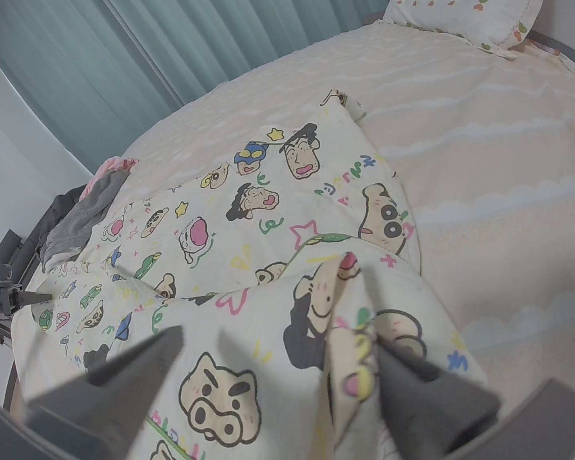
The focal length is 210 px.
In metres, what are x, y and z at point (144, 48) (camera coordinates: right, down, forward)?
(-0.917, -1.234, 0.892)

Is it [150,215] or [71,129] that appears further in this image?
[71,129]

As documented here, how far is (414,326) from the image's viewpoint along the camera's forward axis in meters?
0.079

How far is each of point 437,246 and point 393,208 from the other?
0.119ft

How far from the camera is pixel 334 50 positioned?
0.496m

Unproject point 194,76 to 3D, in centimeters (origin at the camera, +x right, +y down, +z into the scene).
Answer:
(-60.7, -105.0, 111.8)

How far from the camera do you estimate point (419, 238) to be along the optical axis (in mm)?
123

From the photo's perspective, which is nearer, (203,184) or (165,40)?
(203,184)

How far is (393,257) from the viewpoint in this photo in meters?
0.105

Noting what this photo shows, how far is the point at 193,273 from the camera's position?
17.1cm

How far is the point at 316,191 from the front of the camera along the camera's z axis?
0.161 meters

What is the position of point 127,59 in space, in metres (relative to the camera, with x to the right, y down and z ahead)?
(-1.094, -1.225, 0.928)

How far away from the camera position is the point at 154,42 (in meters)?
0.881

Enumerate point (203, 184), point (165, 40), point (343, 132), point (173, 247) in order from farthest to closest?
point (165, 40), point (203, 184), point (173, 247), point (343, 132)

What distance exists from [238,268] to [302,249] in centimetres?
5.7

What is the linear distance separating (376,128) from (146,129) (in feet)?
6.328

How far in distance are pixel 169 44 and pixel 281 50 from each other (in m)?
0.740

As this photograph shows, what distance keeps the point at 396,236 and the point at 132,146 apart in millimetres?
1498

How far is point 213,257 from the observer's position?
0.569 ft

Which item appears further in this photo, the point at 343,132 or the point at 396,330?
the point at 343,132

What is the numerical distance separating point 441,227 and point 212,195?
221mm

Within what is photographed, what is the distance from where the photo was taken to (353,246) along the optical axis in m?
0.114

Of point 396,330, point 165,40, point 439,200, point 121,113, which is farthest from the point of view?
point 121,113
